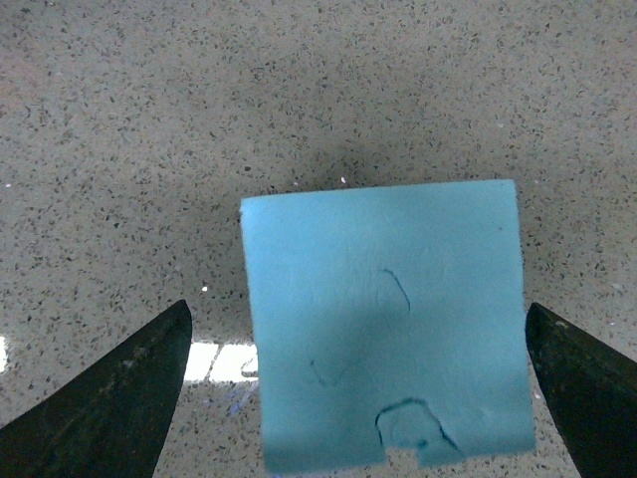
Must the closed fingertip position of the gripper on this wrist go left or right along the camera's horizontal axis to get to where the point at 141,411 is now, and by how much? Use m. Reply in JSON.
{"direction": "left", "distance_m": 0.043}

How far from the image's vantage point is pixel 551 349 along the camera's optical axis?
0.090 metres

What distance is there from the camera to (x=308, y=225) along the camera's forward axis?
0.083 meters

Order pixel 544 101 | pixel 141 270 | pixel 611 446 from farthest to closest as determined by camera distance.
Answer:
1. pixel 544 101
2. pixel 141 270
3. pixel 611 446

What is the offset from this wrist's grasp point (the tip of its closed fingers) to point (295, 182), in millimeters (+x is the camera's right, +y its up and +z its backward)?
(-20, 52, -97)

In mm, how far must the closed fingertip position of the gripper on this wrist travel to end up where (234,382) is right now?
110

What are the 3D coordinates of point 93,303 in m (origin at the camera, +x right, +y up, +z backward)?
(-0.107, -0.028, -0.188)

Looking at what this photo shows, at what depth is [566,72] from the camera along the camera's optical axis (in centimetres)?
21.4

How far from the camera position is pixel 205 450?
0.186 metres

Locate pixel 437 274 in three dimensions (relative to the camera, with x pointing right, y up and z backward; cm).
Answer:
(2.5, -0.6, -8.3)

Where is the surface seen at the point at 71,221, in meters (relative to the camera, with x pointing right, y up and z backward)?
(-0.119, 0.011, -0.190)

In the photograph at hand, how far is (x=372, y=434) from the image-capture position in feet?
0.262

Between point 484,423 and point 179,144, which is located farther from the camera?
point 179,144

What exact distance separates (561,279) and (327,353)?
0.176 meters

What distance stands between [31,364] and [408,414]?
18.5 centimetres

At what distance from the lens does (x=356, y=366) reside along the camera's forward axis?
3.16 inches

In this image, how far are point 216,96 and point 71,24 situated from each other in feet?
0.264

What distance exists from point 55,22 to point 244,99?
3.97 inches

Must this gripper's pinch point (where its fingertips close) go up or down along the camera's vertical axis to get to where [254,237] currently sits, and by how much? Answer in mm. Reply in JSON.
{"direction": "up", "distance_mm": 23}

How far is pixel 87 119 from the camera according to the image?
0.636ft

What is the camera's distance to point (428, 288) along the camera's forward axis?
0.271ft

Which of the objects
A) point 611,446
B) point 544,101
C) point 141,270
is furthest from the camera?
point 544,101

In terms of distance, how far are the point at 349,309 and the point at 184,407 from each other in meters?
0.142

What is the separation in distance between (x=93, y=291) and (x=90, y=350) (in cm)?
2.8

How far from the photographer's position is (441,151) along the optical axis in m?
0.205

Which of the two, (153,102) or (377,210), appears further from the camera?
(153,102)

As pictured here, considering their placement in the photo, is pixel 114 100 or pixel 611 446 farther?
pixel 114 100
